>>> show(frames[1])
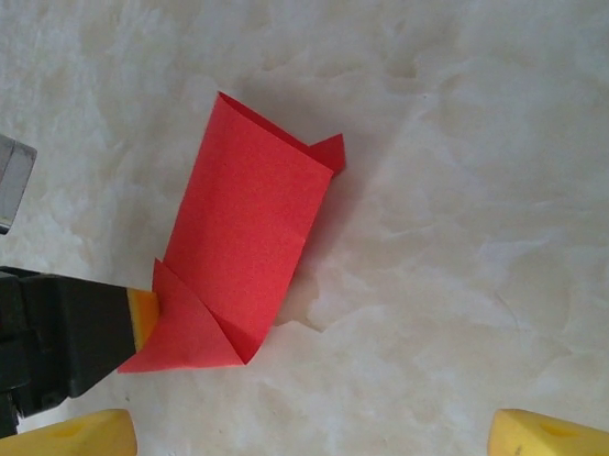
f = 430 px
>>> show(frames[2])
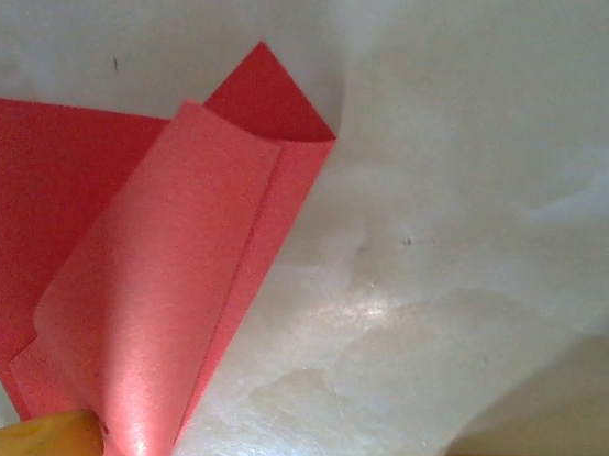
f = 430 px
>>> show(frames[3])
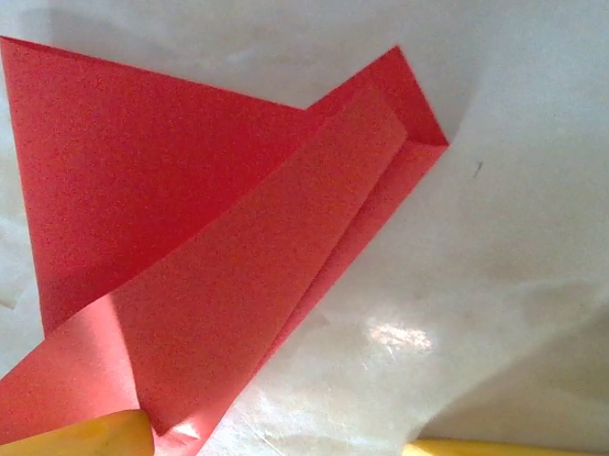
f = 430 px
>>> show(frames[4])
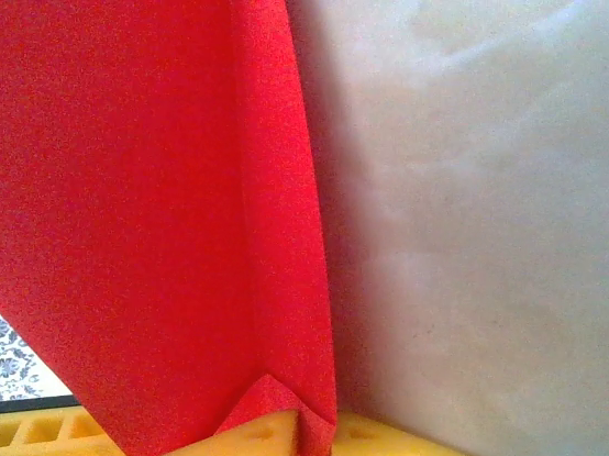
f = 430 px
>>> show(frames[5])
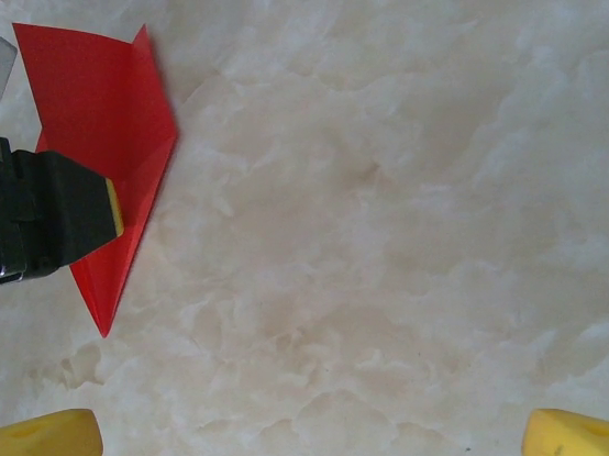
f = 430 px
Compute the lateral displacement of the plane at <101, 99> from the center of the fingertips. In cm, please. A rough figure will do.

14 centimetres to the left.

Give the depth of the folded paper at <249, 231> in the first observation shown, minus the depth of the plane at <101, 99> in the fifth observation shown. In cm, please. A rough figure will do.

-9 centimetres.

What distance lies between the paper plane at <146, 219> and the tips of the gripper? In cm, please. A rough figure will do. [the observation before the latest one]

6 centimetres.

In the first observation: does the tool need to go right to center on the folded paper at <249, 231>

No.

